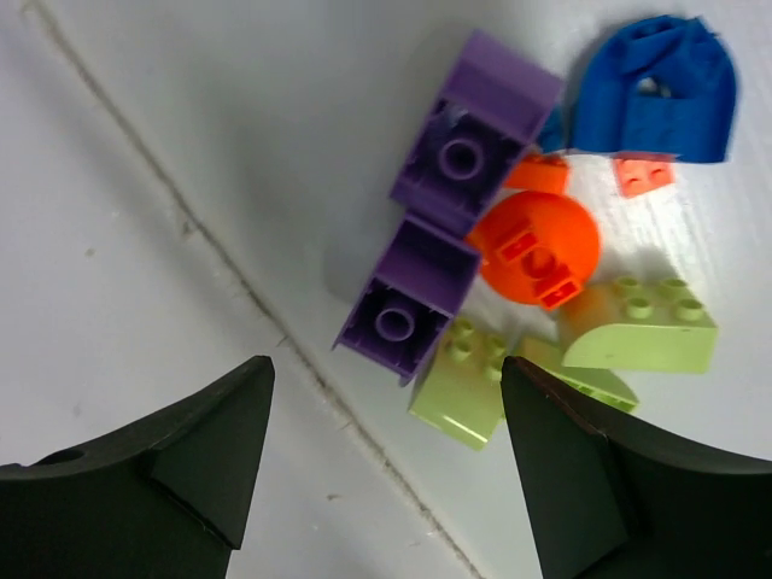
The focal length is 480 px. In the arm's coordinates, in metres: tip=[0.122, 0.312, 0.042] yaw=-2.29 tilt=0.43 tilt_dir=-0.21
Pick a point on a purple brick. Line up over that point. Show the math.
Purple brick: at (414, 294)
Going straight down, the gripper lands at: (398, 331)
Gap right in the image ≈ 0.005 m
Gap up in the image ≈ 0.017 m
Image right, in the arm's axes = (cos(yaw), sin(yaw)) = (cos(-2.29), sin(-2.29)) = (-0.659, -0.752)
Image up, in the arm's axes = (-sin(yaw), cos(yaw)) = (0.752, -0.659)
Move = gap right * image right + gap up * image up = 0.005 * (-0.659, -0.752) + 0.017 * (0.752, -0.659) = (0.009, -0.015) m
New position = tip + move = (0.122, 0.312) + (0.009, -0.015) = (0.131, 0.297) m
Distance to move = sqrt(0.009^2 + (-0.015)^2) = 0.017 m
Lined up to begin with (within 0.02 m)? 0.017 < 0.02, so yes
